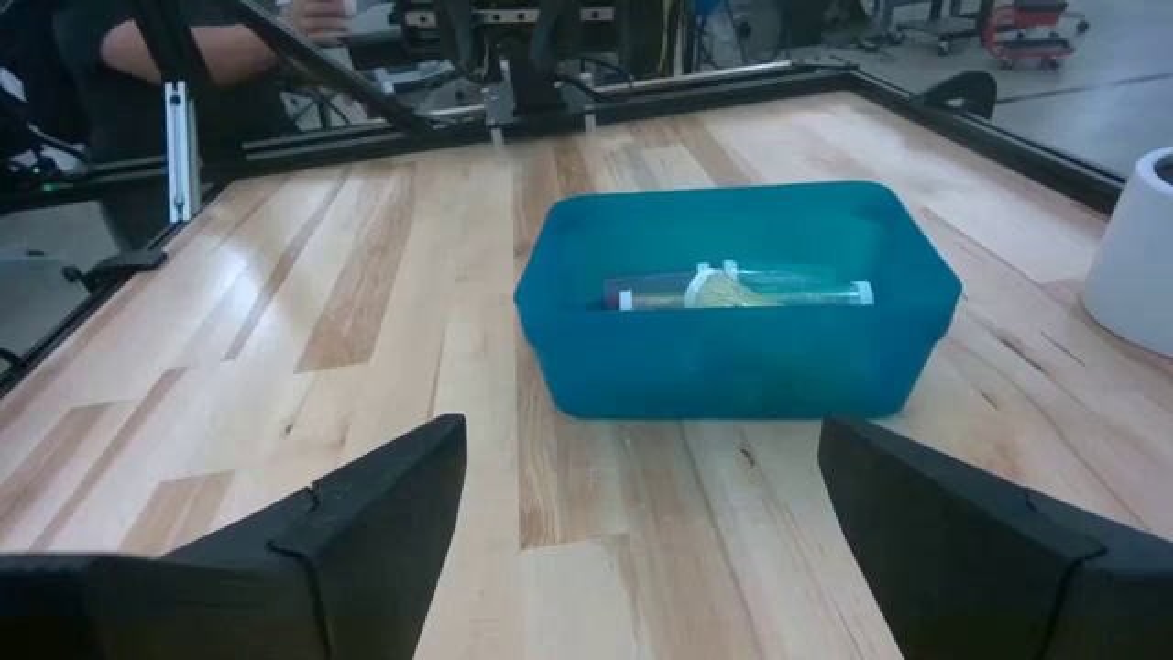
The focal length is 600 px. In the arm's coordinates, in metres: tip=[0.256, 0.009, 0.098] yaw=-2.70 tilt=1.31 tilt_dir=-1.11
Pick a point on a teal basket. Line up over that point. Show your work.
Teal basket: pixel (825, 360)
Spot straight below the gripper: below the image
Error right in the image ≈ 0.082 m
Error up in the image ≈ 0.118 m
Image right, in the arm's axes = (cos(yaw), sin(yaw)) = (cos(-2.70), sin(-2.70)) = (-0.904, -0.427)
Image up, in the arm's axes = (-sin(yaw), cos(yaw)) = (0.427, -0.904)
Move = error right × image right + error up × image up = 0.082 × (-0.904, -0.427) + 0.118 × (0.427, -0.904) = (-0.024, -0.142) m
Goal = tip + move = (0.256, 0.009) + (-0.024, -0.142) = (0.232, -0.133) m
Length of the move = √((-0.024)² + (-0.142)²) = 0.144 m
Already lined up (within 0.02 m)? 0.144 ≥ 0.02, so no
